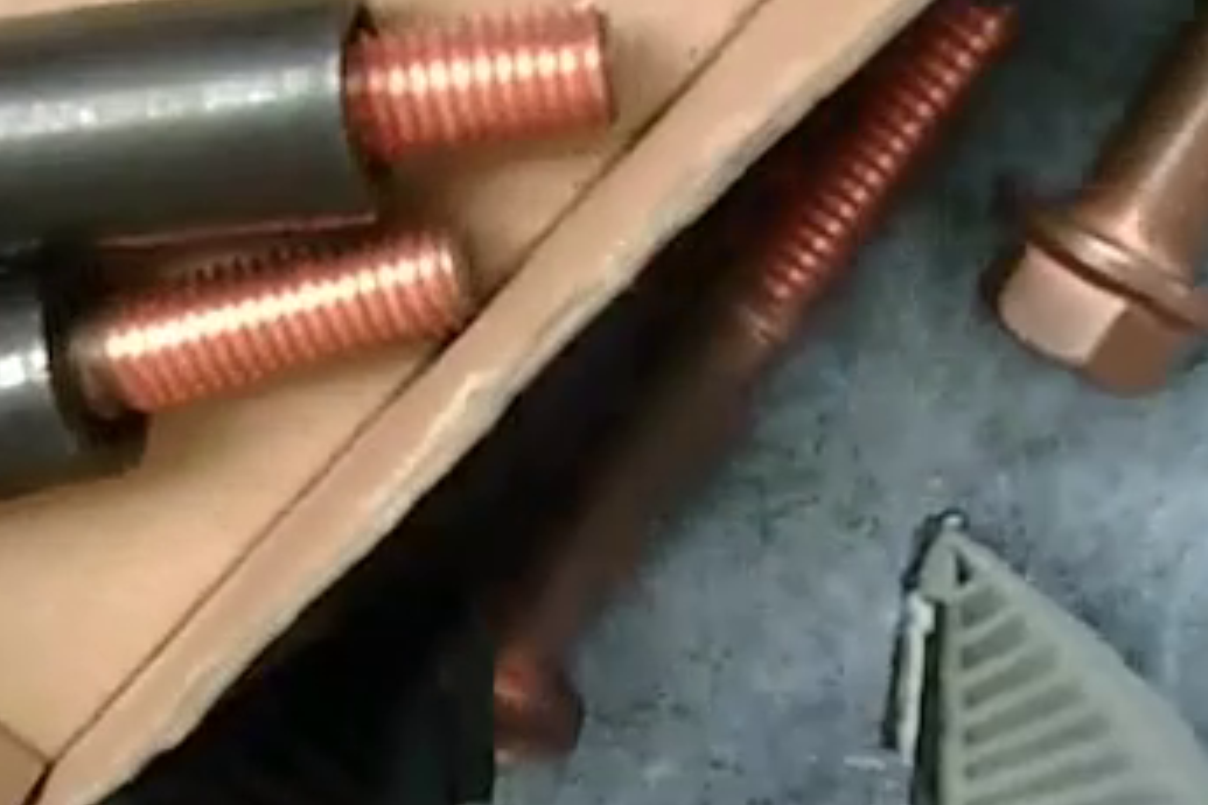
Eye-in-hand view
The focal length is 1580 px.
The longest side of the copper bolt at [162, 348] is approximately 2.9 cm.
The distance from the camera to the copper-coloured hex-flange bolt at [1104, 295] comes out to 11.8 cm.
